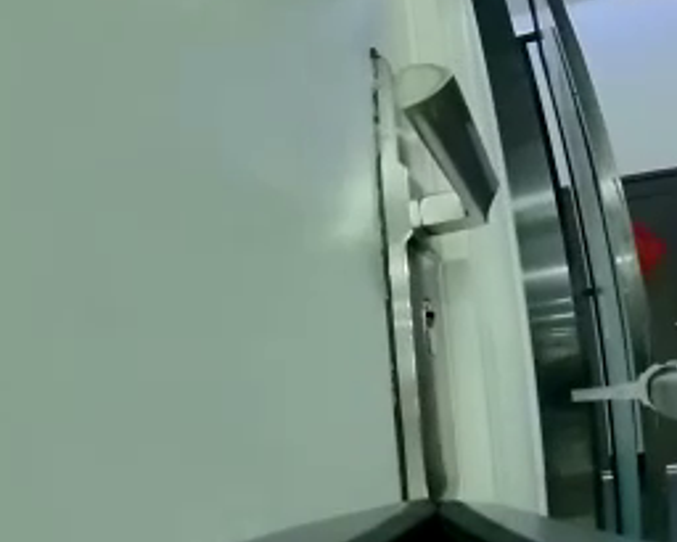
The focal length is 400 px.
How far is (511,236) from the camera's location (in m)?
0.368

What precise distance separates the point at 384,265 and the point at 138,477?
173 millimetres

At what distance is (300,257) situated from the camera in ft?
0.566

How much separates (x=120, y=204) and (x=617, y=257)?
0.638 metres

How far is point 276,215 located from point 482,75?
0.376 metres

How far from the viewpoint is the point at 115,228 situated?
10.5 cm

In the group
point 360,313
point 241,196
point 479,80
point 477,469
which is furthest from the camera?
point 479,80

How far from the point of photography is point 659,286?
2.365 m

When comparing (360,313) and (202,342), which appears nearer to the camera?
(202,342)

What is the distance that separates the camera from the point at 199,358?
0.121 metres

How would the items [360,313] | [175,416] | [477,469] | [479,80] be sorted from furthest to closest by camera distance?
1. [479,80]
2. [477,469]
3. [360,313]
4. [175,416]

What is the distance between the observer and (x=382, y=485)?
186mm

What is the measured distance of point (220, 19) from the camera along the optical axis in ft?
0.496

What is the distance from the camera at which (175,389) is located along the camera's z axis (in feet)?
0.365

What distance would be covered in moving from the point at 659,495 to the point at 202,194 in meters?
0.681

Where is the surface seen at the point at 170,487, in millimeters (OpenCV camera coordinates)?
(-48, 58, 101)

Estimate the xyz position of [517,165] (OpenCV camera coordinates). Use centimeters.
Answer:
(28.2, -17.7, 59.2)

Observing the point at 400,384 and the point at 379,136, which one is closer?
the point at 400,384

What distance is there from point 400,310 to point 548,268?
40.7 cm

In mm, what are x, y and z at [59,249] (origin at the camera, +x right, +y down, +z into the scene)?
(-68, -6, 92)

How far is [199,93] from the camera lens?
0.455 feet

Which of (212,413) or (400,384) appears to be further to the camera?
(400,384)

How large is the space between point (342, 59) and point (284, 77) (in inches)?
2.93
